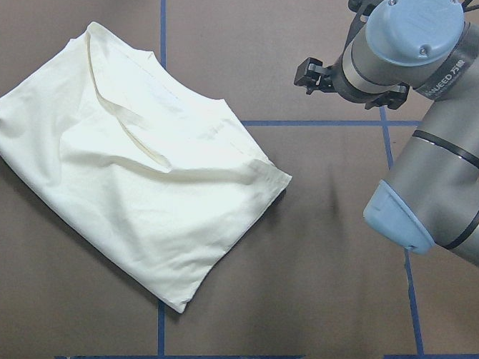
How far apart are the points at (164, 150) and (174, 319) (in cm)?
28.1
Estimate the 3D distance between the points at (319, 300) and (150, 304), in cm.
26.7
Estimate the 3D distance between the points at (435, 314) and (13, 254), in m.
0.680
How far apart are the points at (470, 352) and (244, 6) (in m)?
0.722
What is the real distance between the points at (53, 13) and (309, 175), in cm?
57.9
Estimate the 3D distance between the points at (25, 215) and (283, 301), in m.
0.444
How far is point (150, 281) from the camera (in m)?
0.777
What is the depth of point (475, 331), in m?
0.778
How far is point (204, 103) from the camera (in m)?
0.900
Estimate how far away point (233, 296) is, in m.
0.792
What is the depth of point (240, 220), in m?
0.813
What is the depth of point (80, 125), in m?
0.884
